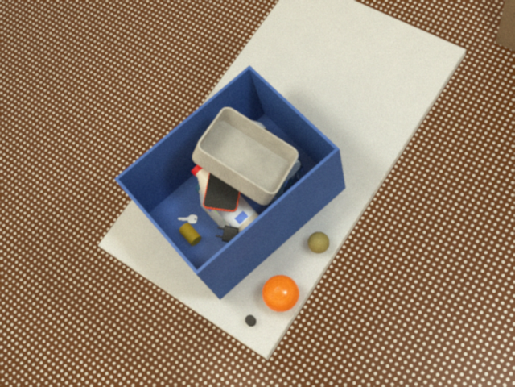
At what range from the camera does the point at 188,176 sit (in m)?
1.788

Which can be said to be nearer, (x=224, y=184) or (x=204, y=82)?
(x=224, y=184)

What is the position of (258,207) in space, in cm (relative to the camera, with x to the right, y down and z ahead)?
(0.3, 3.4, 173.3)

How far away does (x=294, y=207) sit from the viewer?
5.164ft

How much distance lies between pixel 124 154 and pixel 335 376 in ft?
3.858

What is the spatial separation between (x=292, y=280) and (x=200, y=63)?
1.527 metres

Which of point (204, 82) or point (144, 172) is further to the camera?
point (204, 82)

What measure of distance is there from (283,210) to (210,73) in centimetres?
145.3

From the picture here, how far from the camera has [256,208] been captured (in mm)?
1733

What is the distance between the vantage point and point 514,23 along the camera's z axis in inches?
100.16

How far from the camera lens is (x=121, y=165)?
279.2cm

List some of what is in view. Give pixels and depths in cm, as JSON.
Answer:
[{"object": "plug", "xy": [228, 233], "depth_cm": 159.6}, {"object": "bin", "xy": [245, 156], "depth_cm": 157.2}]

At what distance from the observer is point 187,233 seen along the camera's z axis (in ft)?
5.593

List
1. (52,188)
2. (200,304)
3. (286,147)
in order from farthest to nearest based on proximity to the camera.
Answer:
(52,188), (200,304), (286,147)

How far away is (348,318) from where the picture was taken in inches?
95.20

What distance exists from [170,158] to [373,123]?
20.05 inches

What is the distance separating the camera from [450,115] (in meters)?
2.630

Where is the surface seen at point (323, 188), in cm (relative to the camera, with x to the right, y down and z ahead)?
(14.8, -1.2, 161.2)
